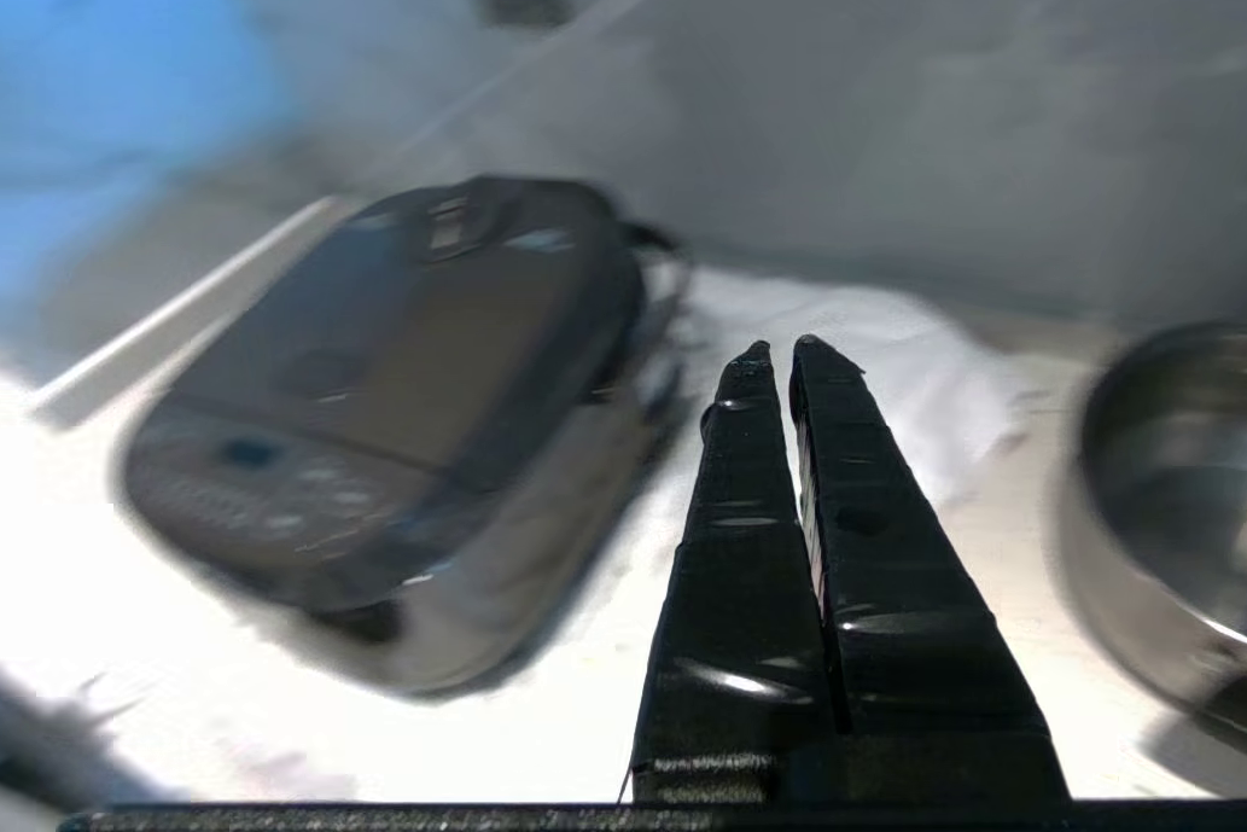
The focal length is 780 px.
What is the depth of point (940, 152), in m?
0.597
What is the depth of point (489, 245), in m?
0.511
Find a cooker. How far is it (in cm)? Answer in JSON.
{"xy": [406, 411], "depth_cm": 43.1}
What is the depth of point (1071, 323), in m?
0.642
